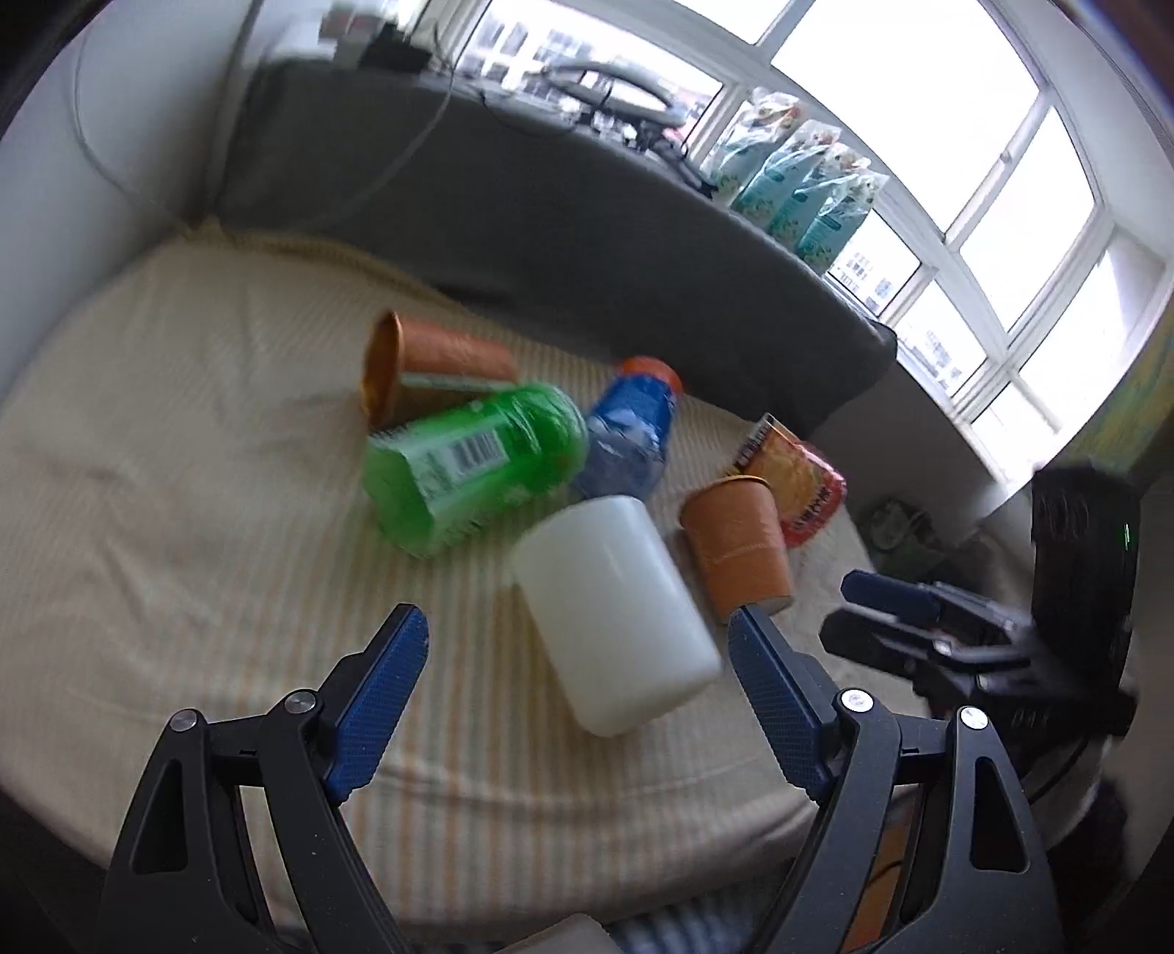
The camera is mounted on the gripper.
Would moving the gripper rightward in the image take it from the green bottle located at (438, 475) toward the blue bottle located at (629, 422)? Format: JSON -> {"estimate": "yes"}
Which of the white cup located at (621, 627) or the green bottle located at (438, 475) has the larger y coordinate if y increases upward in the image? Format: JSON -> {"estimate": "the green bottle"}
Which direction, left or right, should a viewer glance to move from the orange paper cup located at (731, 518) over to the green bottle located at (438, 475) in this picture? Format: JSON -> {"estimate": "left"}
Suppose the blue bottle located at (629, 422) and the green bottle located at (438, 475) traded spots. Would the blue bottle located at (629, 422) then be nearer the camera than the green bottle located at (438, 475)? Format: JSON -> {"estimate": "yes"}
